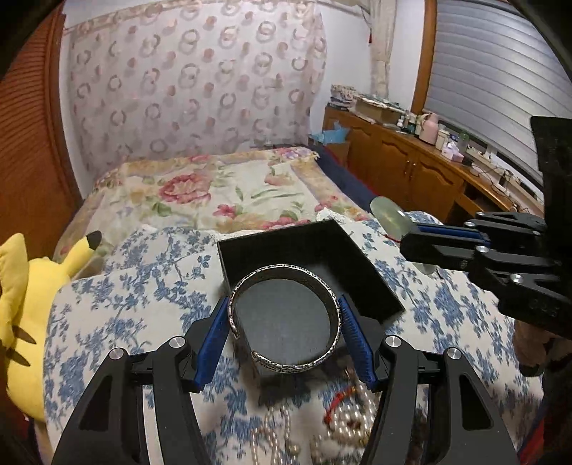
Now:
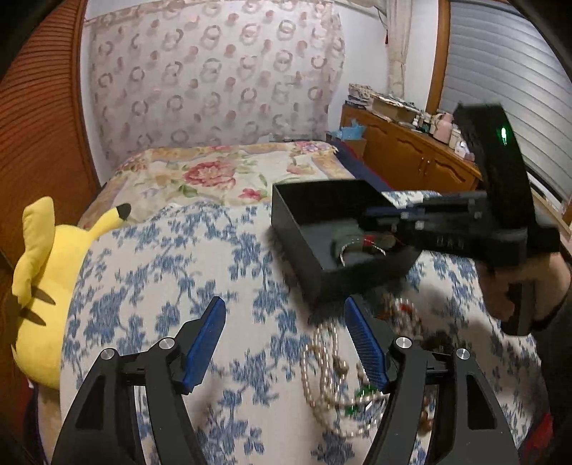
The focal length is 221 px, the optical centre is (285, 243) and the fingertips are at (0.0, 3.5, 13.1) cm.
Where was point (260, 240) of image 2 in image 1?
[211, 302]
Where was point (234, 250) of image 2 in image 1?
[183, 315]
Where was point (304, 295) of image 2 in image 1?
[254, 372]
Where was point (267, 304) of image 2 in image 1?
[216, 381]
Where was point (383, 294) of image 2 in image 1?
[346, 367]
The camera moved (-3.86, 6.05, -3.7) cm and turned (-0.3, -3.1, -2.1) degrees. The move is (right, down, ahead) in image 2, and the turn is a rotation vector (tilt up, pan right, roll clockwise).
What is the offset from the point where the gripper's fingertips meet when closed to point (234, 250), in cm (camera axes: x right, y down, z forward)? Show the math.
Same point in image 1: (183, 315)
Lens distortion: too large to triangulate
Depth ≈ 24.0 cm
Right of the camera ≈ -5.7 cm
Down from the camera ≈ 0.8 cm
Offset = (right, down, depth) - fingertips = (-5.7, 0.8, 24.0) - (0.0, 3.5, 13.1) = (-5.7, -2.7, 10.9) cm
Between the fingers? no
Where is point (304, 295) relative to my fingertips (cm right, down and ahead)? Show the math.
Same point in image 1: (254, 372)
Lens distortion: too large to triangulate
Depth ≈ 20.3 cm
Right of the camera = (x - centre x) * depth / focal length = (304 - 285) * 20.3 / 221 = 1.7 cm
Down from the camera = (y - centre y) * depth / focal length = (295 - 243) * 20.3 / 221 = 4.8 cm
Offset = (right, down, depth) - fingertips = (1.7, 4.8, 20.3) - (0.0, 3.5, 13.1) = (1.7, 1.3, 7.2) cm
Between the fingers? no
